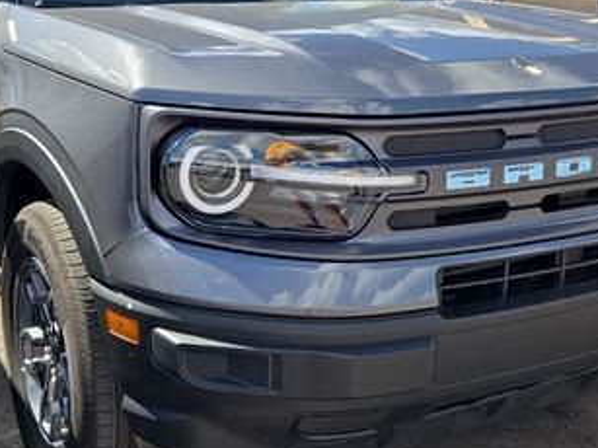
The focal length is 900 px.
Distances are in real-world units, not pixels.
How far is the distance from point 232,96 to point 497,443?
5.37ft

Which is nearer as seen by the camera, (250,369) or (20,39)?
(250,369)

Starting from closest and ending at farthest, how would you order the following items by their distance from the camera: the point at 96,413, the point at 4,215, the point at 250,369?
the point at 250,369 → the point at 96,413 → the point at 4,215

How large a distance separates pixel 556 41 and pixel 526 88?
1.31 feet

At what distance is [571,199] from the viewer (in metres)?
2.16

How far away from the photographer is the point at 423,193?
6.30ft

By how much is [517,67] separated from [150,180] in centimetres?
89

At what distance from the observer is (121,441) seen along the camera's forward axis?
2.23 m

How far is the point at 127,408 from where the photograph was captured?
6.77ft

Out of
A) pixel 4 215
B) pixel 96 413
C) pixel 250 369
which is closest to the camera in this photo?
pixel 250 369

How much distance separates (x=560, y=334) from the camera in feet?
6.74

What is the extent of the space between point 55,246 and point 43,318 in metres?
0.40

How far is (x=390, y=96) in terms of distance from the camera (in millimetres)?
1902

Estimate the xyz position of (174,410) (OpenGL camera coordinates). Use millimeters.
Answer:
(-269, -399, -1958)

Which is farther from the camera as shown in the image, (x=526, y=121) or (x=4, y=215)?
(x=4, y=215)

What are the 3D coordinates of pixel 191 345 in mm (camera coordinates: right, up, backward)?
(-219, -247, -1854)

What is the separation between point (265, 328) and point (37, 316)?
103 centimetres

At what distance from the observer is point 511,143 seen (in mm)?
2042

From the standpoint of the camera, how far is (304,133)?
189cm

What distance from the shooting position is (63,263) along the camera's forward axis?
219 centimetres

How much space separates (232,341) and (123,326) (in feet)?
0.93

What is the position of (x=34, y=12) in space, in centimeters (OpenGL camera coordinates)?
(-77, 62, -258)
